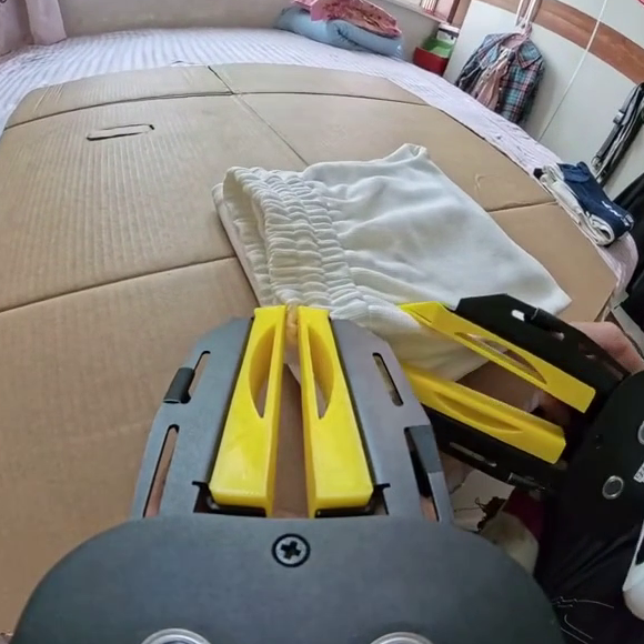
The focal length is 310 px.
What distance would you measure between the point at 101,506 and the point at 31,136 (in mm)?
756

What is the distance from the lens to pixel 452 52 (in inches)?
90.10

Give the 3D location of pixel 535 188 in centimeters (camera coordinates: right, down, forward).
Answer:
(71.1, -42.0, 84.3)

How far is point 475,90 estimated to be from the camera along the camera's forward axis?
2.084m

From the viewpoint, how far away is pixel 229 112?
611 mm

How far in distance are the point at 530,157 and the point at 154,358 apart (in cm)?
165.4

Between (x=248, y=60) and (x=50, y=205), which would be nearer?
(x=50, y=205)

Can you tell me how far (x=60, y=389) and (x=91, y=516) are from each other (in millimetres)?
119

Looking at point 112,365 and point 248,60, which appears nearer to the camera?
point 112,365

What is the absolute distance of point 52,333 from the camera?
0.789 feet

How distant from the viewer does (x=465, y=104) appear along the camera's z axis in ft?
4.716

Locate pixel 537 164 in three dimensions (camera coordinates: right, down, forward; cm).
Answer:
(99.4, -68.0, 112.6)

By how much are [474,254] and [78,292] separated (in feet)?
1.674

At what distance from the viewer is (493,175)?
2.522 ft

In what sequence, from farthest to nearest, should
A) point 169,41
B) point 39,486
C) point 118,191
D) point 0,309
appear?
point 169,41, point 118,191, point 0,309, point 39,486

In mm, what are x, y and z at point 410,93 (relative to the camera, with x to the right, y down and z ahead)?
(415, -977, 1126)

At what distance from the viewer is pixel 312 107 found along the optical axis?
0.728m

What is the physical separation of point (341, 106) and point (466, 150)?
40.7 centimetres

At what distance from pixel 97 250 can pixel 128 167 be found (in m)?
0.207

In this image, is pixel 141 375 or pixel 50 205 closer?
pixel 141 375

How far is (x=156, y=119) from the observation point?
0.532 metres

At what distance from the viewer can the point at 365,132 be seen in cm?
69.9

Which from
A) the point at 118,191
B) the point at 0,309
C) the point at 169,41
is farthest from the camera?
the point at 169,41
